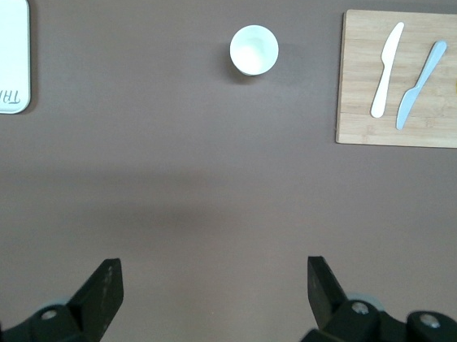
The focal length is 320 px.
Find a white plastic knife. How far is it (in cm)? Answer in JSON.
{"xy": [391, 45], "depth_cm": 55.1}
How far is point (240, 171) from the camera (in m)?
0.583
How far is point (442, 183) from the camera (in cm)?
58.8
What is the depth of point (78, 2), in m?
0.558
